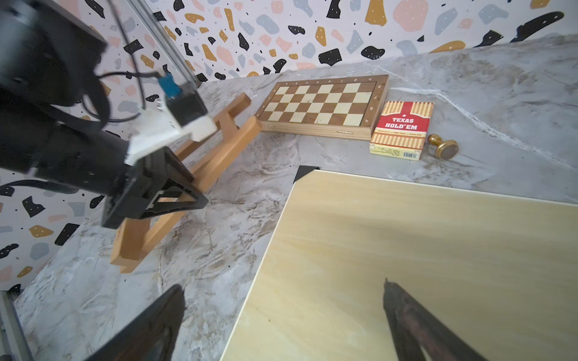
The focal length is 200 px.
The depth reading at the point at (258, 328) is 22.8 cm.
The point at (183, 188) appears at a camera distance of 23.7 cm.
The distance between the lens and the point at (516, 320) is 16.7 cm.
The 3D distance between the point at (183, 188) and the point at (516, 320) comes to 33.4 cm.
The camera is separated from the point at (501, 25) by 34.7 cm.
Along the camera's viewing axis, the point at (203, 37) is 61.4 cm out.
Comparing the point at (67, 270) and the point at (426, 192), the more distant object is the point at (67, 270).
